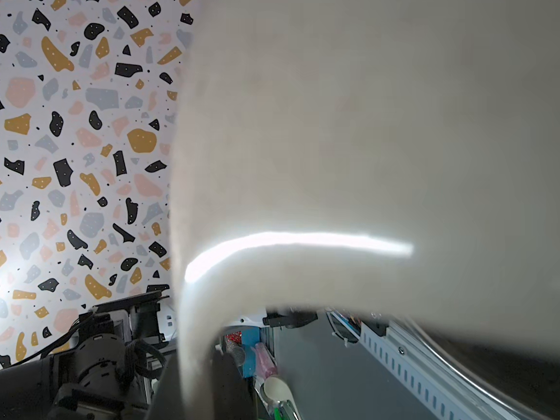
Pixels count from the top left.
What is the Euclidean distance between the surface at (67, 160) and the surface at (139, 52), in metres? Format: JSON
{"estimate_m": 0.274}
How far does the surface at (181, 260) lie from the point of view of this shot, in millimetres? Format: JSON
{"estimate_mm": 76}
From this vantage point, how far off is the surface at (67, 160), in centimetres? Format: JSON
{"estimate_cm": 62.6}
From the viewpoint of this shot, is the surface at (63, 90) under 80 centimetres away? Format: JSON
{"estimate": true}
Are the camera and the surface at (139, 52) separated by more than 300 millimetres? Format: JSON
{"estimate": true}
